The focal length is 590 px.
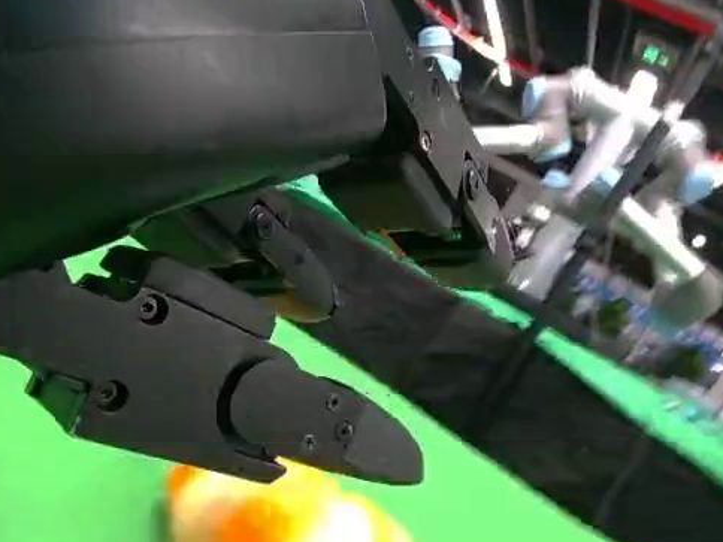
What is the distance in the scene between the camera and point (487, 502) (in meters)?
0.443

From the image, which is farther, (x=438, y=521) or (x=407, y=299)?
(x=407, y=299)

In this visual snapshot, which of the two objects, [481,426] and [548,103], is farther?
[548,103]

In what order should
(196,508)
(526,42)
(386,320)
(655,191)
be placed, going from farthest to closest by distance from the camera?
(526,42) → (655,191) → (386,320) → (196,508)

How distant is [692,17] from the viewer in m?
3.513

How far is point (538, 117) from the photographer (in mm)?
1898

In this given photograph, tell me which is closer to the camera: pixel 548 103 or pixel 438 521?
pixel 438 521

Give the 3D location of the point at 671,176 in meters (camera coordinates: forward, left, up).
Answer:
(1.740, -0.940, 0.288)

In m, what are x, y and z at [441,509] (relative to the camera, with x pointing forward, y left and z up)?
(0.387, -0.054, -0.162)

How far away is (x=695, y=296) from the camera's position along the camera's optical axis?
1.504m

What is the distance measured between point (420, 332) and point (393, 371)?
3.37 inches

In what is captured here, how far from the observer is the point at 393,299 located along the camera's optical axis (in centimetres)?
102.2

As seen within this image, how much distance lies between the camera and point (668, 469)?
0.848m

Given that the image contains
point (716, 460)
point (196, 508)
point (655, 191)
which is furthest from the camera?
point (655, 191)

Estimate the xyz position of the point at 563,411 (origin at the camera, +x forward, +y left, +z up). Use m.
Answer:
(0.900, -0.319, -0.222)

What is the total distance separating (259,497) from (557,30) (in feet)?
16.341

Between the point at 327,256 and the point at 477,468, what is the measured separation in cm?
61.7

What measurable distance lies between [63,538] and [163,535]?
0.038 m

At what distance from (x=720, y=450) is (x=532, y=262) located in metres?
0.908

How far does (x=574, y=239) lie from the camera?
5.456ft

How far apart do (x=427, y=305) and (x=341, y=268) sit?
0.573 feet

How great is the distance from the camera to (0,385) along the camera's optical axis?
0.910 feet

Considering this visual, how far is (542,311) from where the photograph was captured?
90.8cm
